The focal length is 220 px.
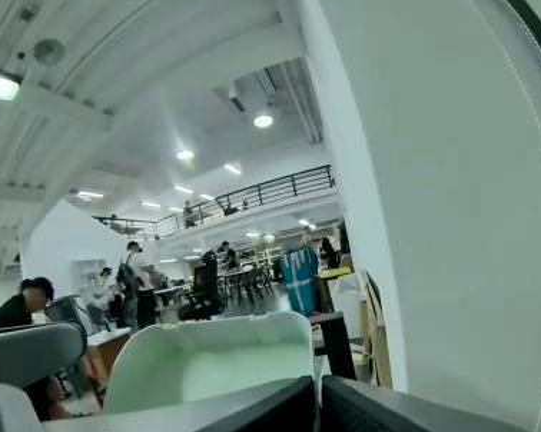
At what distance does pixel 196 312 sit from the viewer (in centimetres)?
261.4

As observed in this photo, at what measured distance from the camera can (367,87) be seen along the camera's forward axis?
0.535ft

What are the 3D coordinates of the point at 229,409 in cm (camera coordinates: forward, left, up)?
(6.1, 1.9, -6.9)

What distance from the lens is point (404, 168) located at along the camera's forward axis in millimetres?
144

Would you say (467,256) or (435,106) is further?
(435,106)

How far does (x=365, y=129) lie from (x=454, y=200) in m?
0.089

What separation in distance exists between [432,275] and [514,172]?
117 millimetres

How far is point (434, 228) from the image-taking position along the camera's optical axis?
0.131 m

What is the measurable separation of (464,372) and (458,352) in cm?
2.5

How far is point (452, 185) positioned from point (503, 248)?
0.221 feet

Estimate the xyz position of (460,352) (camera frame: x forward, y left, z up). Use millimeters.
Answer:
(108, -151, -106)

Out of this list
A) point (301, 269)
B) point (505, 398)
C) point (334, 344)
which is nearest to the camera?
point (505, 398)

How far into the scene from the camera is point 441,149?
136mm

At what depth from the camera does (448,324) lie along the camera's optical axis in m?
0.115

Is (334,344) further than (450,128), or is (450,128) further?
(334,344)

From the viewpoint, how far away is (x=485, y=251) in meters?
0.113

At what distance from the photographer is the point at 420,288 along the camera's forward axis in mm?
128
